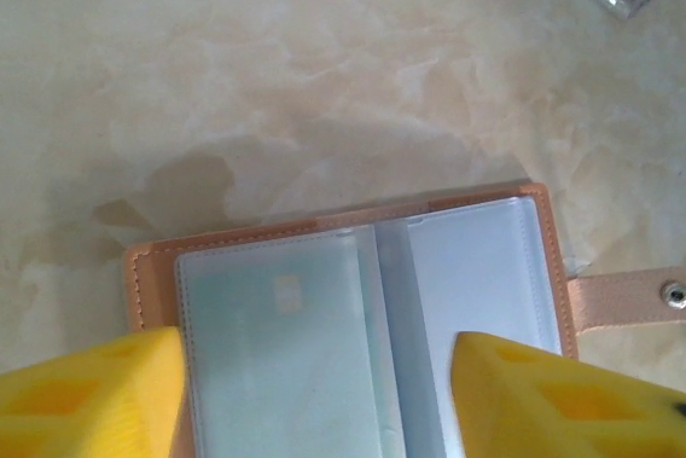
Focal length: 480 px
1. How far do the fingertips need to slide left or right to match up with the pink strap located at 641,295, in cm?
Probably 13.1 cm right.
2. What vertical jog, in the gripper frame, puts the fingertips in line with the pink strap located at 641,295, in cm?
It's 5.3 cm down.
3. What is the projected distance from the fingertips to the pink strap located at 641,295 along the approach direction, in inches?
Around 3.2 in forward.
